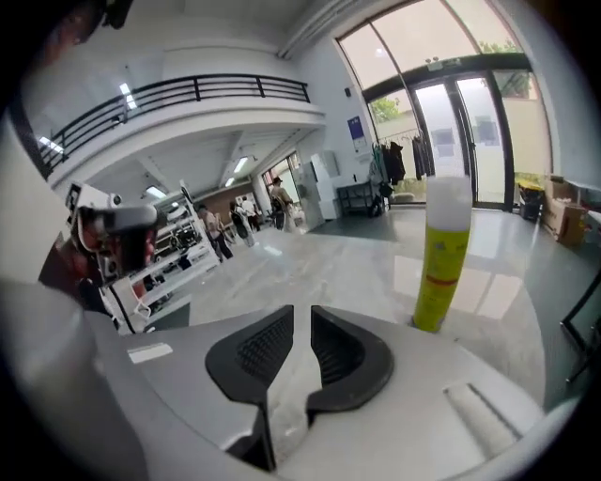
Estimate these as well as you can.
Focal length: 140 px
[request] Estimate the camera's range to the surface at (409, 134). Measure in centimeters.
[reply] 186.7cm
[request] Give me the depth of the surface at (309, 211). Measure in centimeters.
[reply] 415.1cm
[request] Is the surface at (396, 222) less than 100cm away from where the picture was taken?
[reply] No
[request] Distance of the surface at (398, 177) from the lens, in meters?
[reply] 2.193m
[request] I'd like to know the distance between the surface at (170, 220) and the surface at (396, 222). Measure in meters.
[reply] 3.663m
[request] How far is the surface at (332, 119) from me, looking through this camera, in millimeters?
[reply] 2674mm
